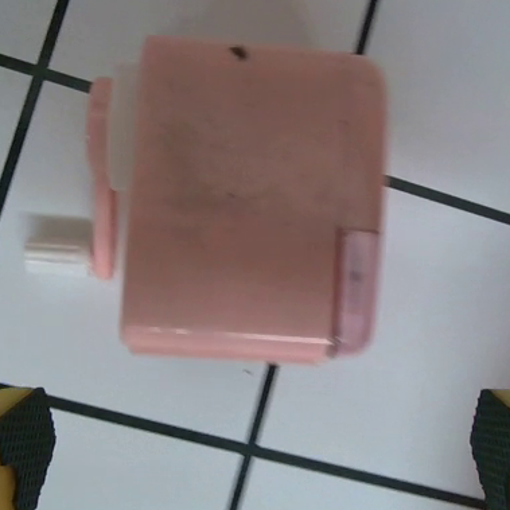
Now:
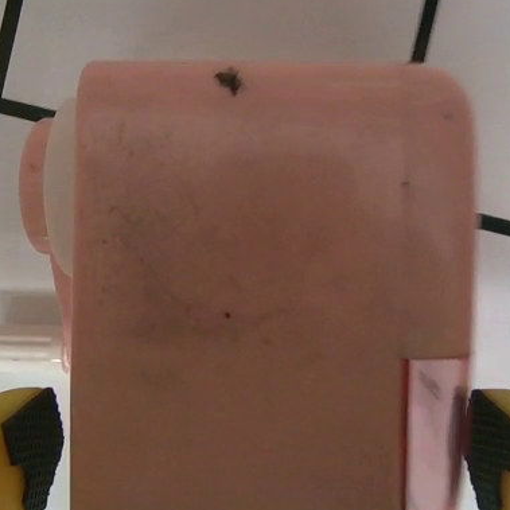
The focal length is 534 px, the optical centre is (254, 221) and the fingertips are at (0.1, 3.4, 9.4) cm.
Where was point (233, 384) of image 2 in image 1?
[231, 236]
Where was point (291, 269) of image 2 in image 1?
[272, 169]
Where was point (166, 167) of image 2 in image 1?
[197, 102]
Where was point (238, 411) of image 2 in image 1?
[233, 253]
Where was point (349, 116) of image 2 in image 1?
[311, 79]
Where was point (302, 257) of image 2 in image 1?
[279, 162]
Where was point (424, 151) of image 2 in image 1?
[355, 103]
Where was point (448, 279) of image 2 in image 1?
[367, 181]
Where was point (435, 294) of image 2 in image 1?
[359, 189]
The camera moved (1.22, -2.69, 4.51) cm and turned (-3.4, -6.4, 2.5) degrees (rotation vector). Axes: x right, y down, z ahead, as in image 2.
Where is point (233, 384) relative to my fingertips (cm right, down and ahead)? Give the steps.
Same point in image 1: (231, 236)
Lens distortion: small
Corrected for the turn = (231, 236) rotated by (3.4, 6.4, -2.5) degrees = (291, 204)
Disparity in y = 204 - 384 = -180 px
Pixels from centre = 204 - 221 = -17 px
Depth = (focal length * move down - pixels from centre * move ahead) / disparity = (534 * (-2.69) - (-17) * 4.51) / (-180) = (-1436.46 - (-76.67)) / (-180) = -1359.79 / (-180) = 7.6 cm
Right of the camera = (x - centre x) * depth / focal length = (233 - 254) * 7.6 / 534 = -0.3 cm
Down from the camera = (y - centre y) * depth / focal length = (384 - 221) * 7.6 / 534 = 2.3 cm
Offset = (right, down, depth) - fingertips = (-0.3, 2.3, 7.6) - (0.1, 3.4, 9.4) = (-0.4, -1.1, -1.8) cm
Between the fingers? maybe
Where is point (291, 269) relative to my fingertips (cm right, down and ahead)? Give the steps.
Same point in image 1: (272, 169)
Lens distortion: small
Corrected for the turn = (272, 169) rotated by (3.4, 6.4, -2.5) degrees = (330, 134)
Disparity in y = 134 - 269 = -135 px
Pixels from centre = 134 - 221 = -87 px
Depth = (focal length * move down - pixels from centre * move ahead) / disparity = (534 * (-2.69) - (-87) * 4.51) / (-135) = (-1436.46 - (-392.37)) / (-135) = -1044.09 / (-135) = 7.7 cm
Right of the camera = (x - centre x) * depth / focal length = (291 - 254) * 7.7 / 534 = 0.5 cm
Down from the camera = (y - centre y) * depth / focal length = (269 - 221) * 7.7 / 534 = 0.7 cm
Offset = (right, down, depth) - fingertips = (0.5, 0.7, 7.7) - (0.1, 3.4, 9.4) = (0.4, -2.7, -1.7) cm
Between the fingers? no
